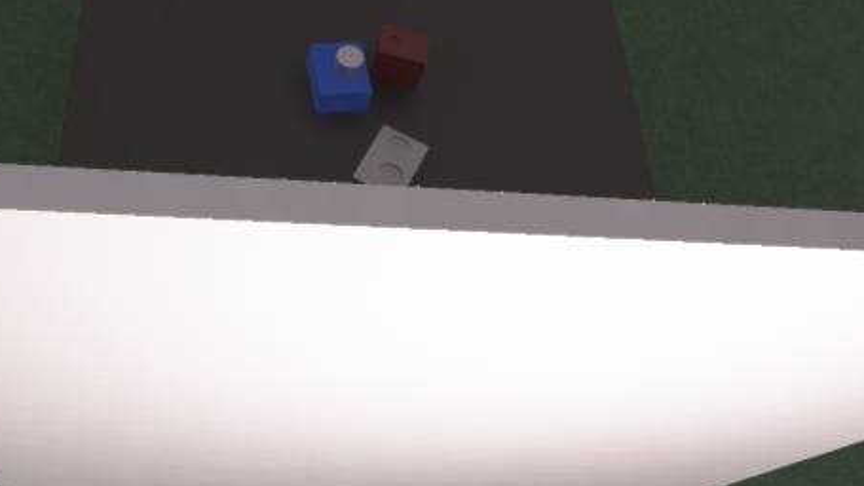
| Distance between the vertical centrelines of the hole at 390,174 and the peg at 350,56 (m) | 0.14 |
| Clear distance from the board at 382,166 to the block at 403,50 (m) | 0.07 |
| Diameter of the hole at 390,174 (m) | 0.03 |
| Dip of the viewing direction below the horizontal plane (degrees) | 60 |
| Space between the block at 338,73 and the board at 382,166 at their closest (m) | 0.03 |
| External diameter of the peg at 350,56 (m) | 0.03 |
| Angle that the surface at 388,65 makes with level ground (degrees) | 89 |
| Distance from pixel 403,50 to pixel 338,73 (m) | 0.09 |
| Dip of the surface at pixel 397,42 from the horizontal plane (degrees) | 1 |
